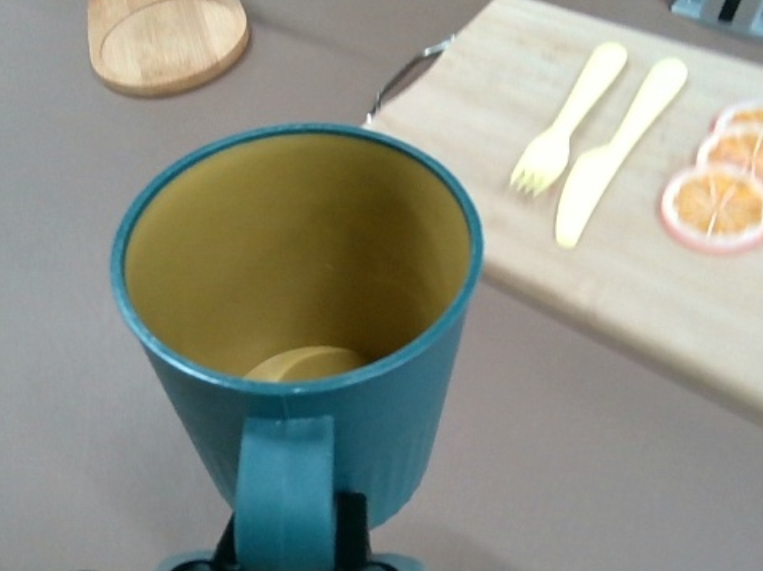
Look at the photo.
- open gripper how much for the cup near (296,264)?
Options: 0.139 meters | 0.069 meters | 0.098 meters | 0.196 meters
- 0.069 meters
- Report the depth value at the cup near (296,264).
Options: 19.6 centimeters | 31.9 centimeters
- 19.6 centimeters
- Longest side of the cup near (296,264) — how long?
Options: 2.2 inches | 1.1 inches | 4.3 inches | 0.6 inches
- 4.3 inches
